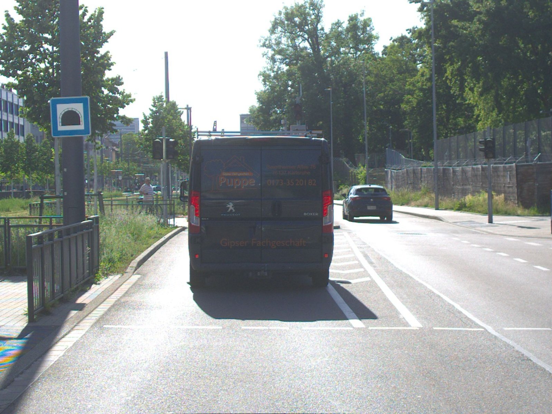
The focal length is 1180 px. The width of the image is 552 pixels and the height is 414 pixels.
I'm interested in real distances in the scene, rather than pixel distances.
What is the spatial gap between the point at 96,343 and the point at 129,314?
2338 mm

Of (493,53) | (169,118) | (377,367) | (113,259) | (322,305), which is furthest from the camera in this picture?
(493,53)

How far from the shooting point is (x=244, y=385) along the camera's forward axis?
9.11 metres

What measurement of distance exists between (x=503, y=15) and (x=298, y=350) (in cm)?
5737

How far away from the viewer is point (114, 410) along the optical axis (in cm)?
813

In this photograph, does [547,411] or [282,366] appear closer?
[547,411]

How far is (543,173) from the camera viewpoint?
1875 inches

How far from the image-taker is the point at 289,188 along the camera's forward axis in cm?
1579

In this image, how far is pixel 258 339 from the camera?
11759 mm

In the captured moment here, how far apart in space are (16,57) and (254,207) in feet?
44.1

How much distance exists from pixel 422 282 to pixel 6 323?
24.6 feet

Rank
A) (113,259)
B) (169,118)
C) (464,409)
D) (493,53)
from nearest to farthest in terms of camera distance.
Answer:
(464,409) → (113,259) → (169,118) → (493,53)

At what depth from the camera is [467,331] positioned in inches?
492

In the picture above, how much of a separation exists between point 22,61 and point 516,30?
4288 centimetres

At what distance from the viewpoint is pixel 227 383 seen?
9.36 metres

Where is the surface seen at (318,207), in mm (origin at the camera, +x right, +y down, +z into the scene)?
(573, 8, 15799)

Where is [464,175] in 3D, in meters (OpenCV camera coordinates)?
(10.06, -1.70, 63.34)

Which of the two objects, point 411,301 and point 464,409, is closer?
point 464,409

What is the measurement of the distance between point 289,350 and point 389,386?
6.88 ft

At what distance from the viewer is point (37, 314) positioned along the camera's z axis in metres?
12.7

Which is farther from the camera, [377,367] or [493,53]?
[493,53]

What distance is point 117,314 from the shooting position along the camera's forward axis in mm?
13781

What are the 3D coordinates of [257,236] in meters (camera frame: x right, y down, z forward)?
(-0.25, 0.40, 15.79)
